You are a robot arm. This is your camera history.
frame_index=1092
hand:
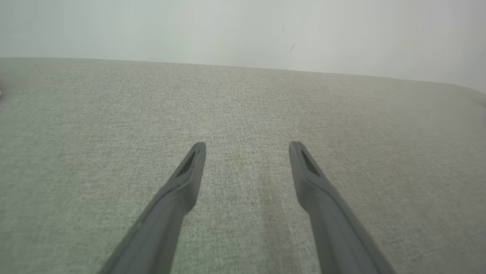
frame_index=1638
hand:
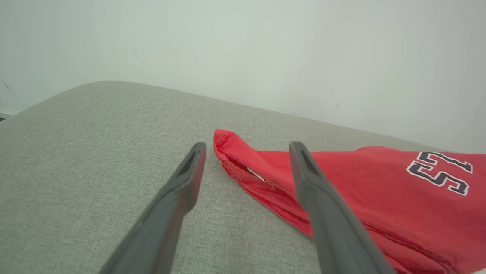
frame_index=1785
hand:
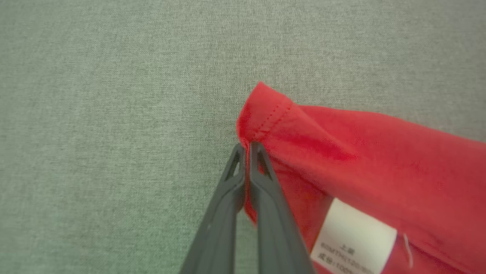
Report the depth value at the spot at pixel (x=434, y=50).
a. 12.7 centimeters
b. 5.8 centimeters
a

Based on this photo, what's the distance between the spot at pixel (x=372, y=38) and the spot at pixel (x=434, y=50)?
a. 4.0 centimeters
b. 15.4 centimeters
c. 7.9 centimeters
a

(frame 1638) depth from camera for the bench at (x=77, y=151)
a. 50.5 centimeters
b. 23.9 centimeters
b

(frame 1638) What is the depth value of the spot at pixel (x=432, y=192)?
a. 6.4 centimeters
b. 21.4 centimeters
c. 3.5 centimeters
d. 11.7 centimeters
b

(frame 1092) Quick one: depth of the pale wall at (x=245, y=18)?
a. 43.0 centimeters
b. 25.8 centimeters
a

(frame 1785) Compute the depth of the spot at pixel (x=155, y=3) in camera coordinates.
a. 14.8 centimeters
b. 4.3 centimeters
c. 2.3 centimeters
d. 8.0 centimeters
a

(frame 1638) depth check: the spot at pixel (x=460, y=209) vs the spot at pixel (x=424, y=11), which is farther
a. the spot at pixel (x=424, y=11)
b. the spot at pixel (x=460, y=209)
a

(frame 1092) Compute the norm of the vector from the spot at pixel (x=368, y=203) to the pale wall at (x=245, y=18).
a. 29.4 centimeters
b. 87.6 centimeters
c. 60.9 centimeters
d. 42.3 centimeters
d

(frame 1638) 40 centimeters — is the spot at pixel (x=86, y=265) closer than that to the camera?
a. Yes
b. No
a

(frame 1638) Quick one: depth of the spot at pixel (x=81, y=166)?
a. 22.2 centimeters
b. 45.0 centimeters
a

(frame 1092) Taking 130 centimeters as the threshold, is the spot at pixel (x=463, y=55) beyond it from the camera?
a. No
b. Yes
a

